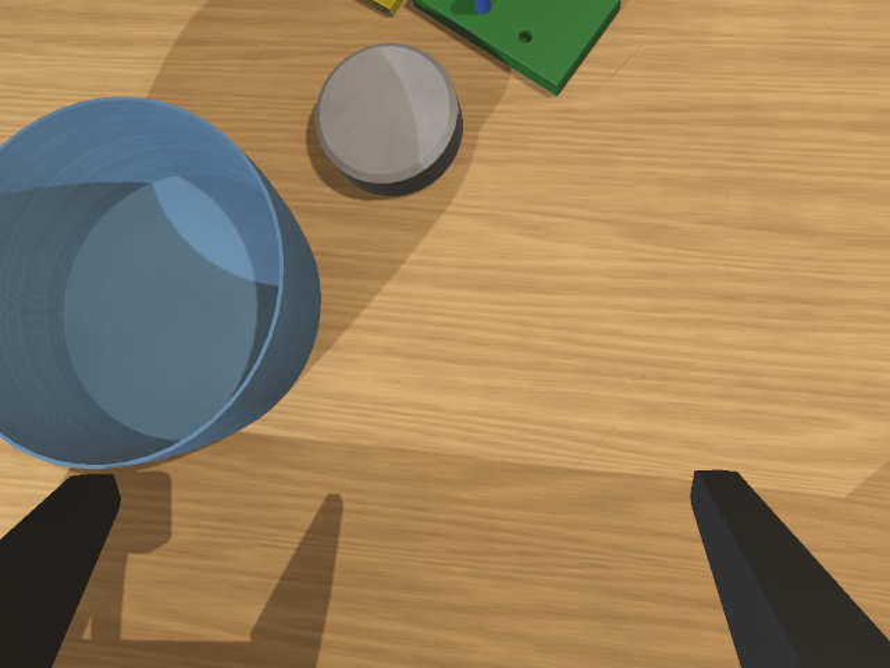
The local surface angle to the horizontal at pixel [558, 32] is 0°.
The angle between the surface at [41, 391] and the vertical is 7°.
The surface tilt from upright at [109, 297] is 90°.
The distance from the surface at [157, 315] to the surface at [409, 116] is 0.201 m.
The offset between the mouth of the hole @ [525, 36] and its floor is 0.008 m.
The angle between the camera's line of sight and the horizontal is 79°.
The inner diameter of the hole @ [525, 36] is 0.008 m.
